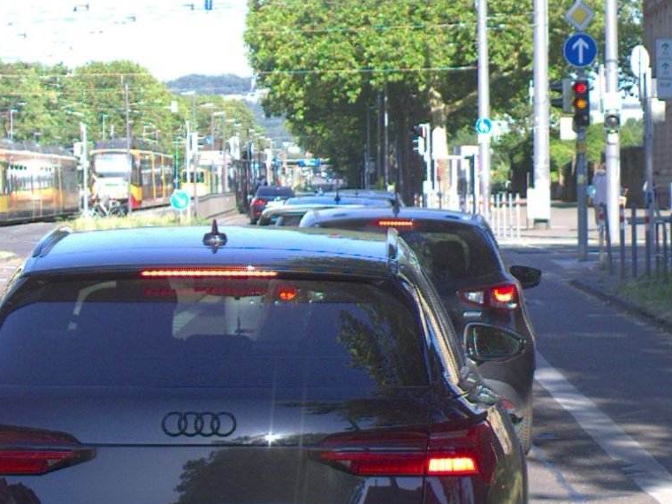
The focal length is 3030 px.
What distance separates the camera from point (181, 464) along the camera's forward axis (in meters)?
8.16

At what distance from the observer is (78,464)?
8.27 meters

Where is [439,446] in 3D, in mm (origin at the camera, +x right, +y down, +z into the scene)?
(276, 523, 8160)

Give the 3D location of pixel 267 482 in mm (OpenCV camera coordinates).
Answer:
(-184, 617, 8158)

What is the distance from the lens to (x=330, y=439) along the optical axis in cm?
820

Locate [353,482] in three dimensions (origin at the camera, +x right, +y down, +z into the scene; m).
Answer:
(0.05, 0.61, 8.13)

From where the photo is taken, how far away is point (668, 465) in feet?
58.4

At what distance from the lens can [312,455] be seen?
8.15m

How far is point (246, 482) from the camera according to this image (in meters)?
8.16

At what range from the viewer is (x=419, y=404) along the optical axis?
823 centimetres

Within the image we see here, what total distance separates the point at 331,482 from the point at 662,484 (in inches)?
343

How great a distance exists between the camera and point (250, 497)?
8219mm

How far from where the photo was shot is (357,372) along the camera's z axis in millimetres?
8261
